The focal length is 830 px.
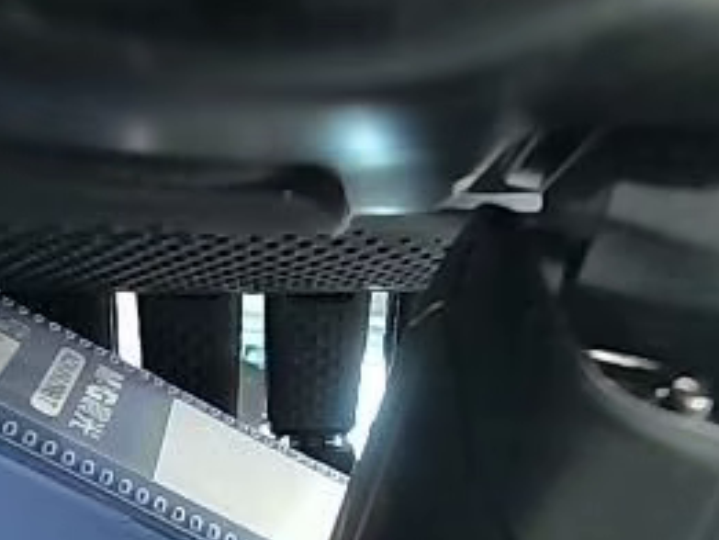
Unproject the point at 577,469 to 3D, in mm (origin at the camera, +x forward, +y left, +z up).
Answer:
(51, -13, -12)

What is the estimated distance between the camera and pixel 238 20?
0.051 m

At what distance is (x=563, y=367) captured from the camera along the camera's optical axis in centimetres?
5.1

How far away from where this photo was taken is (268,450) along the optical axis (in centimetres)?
10.9

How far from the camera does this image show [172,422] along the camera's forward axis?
10.1 centimetres

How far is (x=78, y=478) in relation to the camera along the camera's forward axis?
83 mm

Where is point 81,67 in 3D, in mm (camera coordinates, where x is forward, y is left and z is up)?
(52, 17, 12)

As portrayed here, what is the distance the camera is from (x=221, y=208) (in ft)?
0.199

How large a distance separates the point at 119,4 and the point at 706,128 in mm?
35

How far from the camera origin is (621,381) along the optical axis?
5.9 centimetres

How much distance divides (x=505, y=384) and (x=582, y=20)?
21mm

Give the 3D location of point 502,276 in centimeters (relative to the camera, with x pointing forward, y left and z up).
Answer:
(5.6, -0.9, -0.1)

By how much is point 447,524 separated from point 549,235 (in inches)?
0.80

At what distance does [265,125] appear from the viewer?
5.5 cm

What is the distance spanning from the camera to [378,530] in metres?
0.062

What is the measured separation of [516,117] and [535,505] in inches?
0.94
